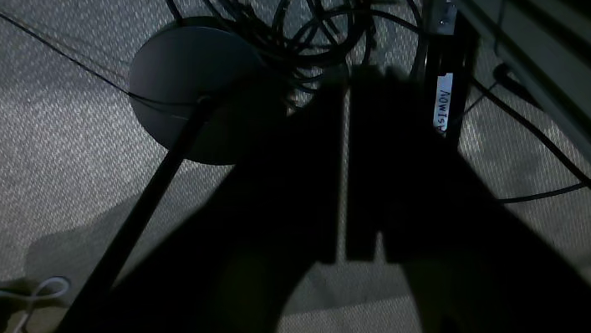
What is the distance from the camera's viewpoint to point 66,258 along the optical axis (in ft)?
1.467

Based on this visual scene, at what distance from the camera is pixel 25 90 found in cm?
35.4

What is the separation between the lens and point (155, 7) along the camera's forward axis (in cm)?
31.1

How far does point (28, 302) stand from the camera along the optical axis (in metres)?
0.488

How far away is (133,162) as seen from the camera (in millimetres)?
379

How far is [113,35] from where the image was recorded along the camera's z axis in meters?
0.324

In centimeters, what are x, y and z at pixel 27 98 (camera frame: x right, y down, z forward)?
(-19.1, -5.1, 35.8)

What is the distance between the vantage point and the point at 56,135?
14.65 inches

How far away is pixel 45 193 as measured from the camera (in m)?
0.406

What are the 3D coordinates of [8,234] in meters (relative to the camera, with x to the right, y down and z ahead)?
(-0.242, 0.056, 0.438)

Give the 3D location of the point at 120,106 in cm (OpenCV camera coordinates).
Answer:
(-12.5, -4.5, 35.3)

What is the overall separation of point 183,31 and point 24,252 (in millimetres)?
265

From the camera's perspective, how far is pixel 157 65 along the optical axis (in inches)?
13.14

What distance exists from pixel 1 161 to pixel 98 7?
161mm
